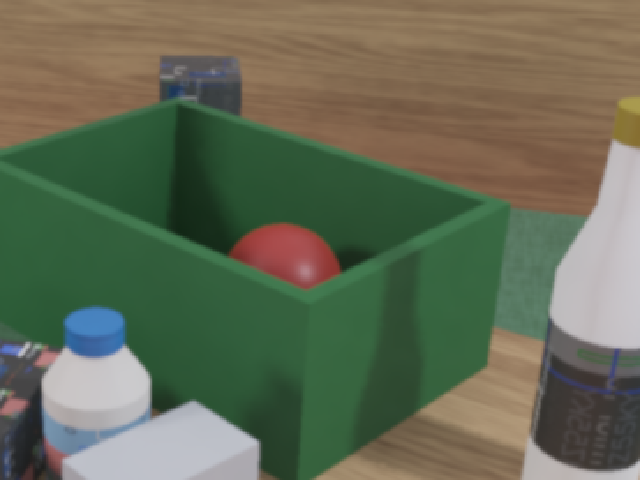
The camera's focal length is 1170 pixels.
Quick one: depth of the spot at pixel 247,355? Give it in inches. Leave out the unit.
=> 26.1
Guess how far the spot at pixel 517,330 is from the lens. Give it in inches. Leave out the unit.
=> 34.1
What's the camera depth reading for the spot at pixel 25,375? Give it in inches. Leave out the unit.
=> 25.6
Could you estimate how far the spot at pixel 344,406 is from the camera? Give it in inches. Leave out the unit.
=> 26.8
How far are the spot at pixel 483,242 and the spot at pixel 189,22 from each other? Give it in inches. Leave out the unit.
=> 21.7
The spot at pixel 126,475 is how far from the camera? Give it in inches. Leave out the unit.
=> 21.9
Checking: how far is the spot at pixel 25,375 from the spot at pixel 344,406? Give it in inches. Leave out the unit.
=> 7.2
